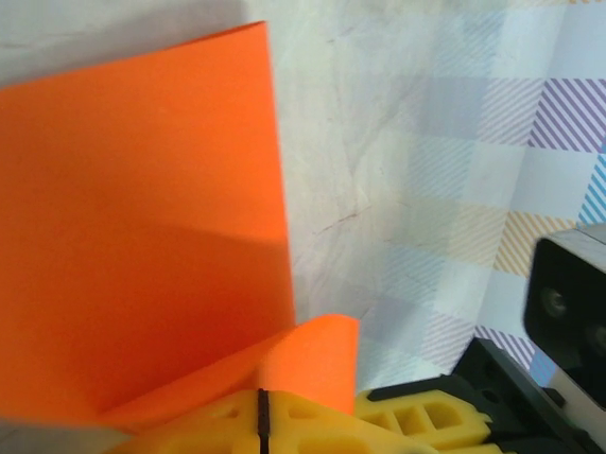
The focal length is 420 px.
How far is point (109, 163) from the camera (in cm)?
6.3
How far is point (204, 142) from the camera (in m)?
0.076
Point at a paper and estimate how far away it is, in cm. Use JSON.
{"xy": [108, 234], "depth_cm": 6.5}
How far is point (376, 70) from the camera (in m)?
0.130
